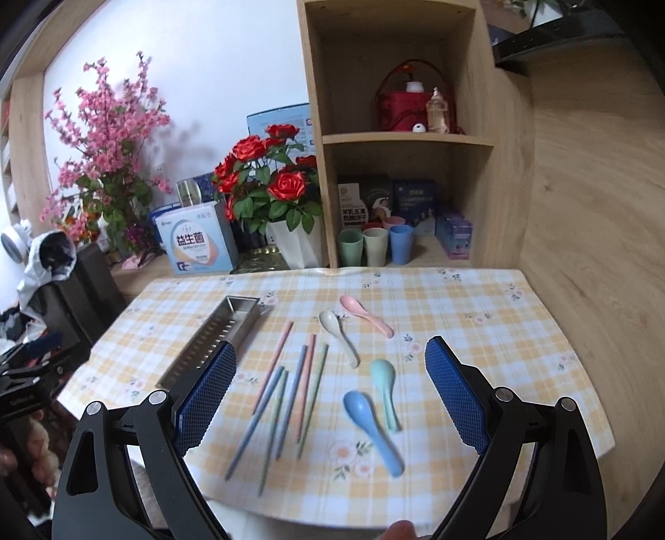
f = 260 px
As the crow flies, the mint-green spoon at 384,386 to the light-blue box at 195,245 is 74.0cm.
The distance from the camera to the pink chopstick at 274,361 is 44.4cm.
The range from the camera to the light-blue box at 195,245 is 79.0cm.
Out of the pink spoon at 365,315 and the mint-green spoon at 384,386, closest to the camera is the mint-green spoon.
The pink chopstick at 274,361 lies at a distance from the white spoon at 338,336 of about 13.0cm.
From the viewpoint of this photo, the blue spoon at 372,423 is 30.9cm away.
Comparing how far the white spoon at 338,336 and point 212,149 are from the camera, the nearer is the white spoon at 338,336.
